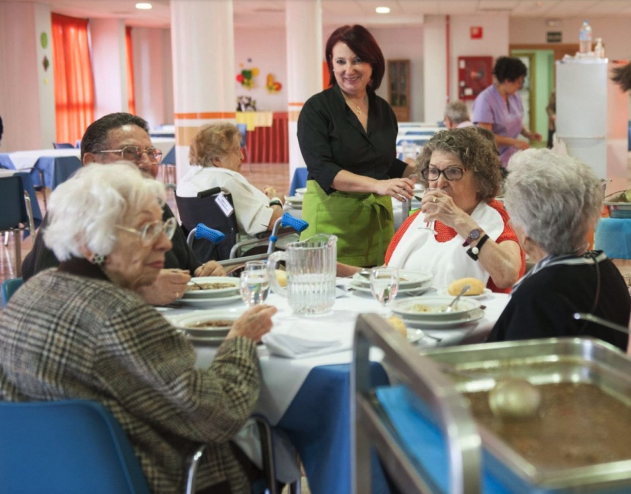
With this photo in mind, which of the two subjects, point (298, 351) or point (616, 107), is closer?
point (298, 351)

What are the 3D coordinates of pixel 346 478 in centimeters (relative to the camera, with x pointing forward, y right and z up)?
(170, 7, -50)

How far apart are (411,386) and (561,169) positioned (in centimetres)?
112

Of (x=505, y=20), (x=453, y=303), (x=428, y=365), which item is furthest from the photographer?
(x=505, y=20)

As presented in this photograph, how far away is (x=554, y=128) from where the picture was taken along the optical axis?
437 inches

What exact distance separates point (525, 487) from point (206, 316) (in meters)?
1.25

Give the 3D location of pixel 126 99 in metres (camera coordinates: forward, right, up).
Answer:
(16.84, -4.04, 3.16)

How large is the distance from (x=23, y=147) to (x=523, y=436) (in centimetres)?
1397

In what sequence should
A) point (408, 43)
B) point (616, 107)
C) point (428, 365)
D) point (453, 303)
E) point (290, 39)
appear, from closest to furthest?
point (428, 365) < point (453, 303) < point (616, 107) < point (290, 39) < point (408, 43)

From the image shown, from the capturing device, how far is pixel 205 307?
2244 mm

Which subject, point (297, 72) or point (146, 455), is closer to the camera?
point (146, 455)

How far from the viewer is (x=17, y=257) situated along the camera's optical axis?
6.17m

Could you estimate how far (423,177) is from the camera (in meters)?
2.90

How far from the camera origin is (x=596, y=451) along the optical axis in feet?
3.30

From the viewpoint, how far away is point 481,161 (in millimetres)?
2738

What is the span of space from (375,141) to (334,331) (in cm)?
186

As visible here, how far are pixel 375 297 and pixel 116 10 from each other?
14257mm

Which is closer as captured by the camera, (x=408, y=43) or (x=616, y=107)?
(x=616, y=107)

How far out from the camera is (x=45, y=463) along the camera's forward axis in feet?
4.85

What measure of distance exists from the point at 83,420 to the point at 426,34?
53.4 feet

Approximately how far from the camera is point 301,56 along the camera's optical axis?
447 inches

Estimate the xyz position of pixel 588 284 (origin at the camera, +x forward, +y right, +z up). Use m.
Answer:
(1.82, 0.63, -0.09)

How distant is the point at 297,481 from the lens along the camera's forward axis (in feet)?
6.93
